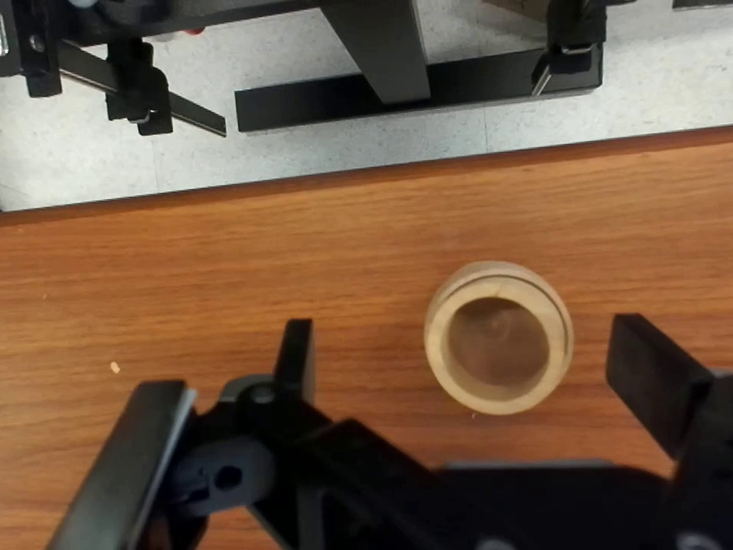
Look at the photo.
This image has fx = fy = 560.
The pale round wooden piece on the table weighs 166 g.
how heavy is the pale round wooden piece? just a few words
166 g
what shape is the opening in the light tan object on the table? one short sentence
The opening is round.
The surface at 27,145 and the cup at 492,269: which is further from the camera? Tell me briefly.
The surface at 27,145 is farther.
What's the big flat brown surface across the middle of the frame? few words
A wood-grain tabletop
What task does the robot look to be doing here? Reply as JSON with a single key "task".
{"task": "positioning the gripper around a round wooden object on the table, likely to grasp it"}
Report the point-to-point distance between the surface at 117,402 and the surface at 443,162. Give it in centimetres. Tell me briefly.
Best guess: 18.5 cm.
